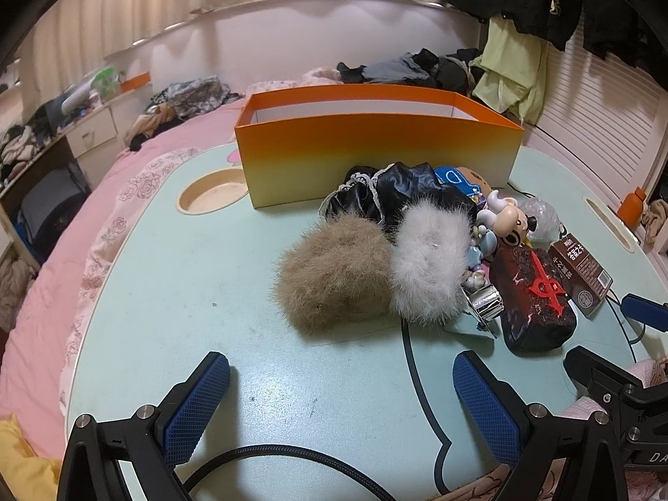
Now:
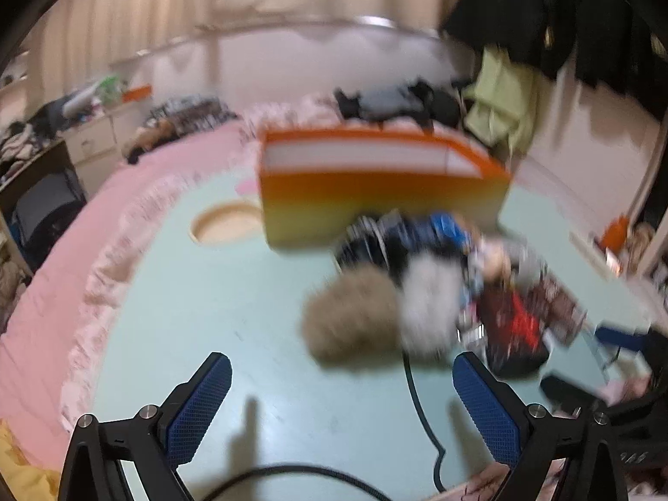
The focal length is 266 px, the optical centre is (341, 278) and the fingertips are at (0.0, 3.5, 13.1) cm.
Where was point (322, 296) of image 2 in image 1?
[299, 252]
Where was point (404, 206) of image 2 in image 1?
[403, 160]
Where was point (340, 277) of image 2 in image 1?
[321, 229]
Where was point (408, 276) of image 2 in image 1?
[404, 228]
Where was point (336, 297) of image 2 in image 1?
[314, 251]
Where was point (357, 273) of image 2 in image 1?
[340, 223]
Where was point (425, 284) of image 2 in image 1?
[424, 235]
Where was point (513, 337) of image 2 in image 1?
[534, 302]
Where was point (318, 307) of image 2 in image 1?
[294, 264]
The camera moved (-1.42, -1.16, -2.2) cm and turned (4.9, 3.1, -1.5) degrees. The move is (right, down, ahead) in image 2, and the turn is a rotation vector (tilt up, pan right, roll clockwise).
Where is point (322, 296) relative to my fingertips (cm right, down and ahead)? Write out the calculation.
Same point in image 1: (299, 252)
Lens distortion: small
With the camera's turn undone = (299, 252) rotated by (-4.9, -3.1, 1.5) degrees = (285, 273)
Disparity in x = 285 - 322 = -37 px
Pixels from centre = 285 - 341 = -56 px
Depth = (focal length * move right - pixels from centre * move ahead) / disparity = (266 * (-1.42) - (-56) * (-2.2)) / (-37) = (-377.72 - 123.2) / (-37) = -500.92 / (-37) = 13.5 cm
Right of the camera = (x - centre x) * depth / focal length = (322 - 341) * 13.5 / 266 = -1.0 cm
Down from the camera = (y - centre y) * depth / focal length = (296 - 278) * 13.5 / 266 = 0.9 cm
Offset = (right, down, depth) - fingertips = (-1.0, 0.9, 13.5) - (0.0, 3.5, 13.1) = (-1.0, -2.6, 0.4) cm
Between the fingers? no
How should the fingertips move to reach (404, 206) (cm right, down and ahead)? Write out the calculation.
Same point in image 1: (403, 160)
Lens distortion: too large to triangulate
Depth ≈ 21.1 cm
Right of the camera ≈ 5.2 cm
Down from the camera ≈ -5.9 cm
Offset = (right, down, depth) - fingertips = (5.2, -5.9, 21.1) - (0.0, 3.5, 13.1) = (5.2, -9.4, 8.0) cm
Between the fingers? no
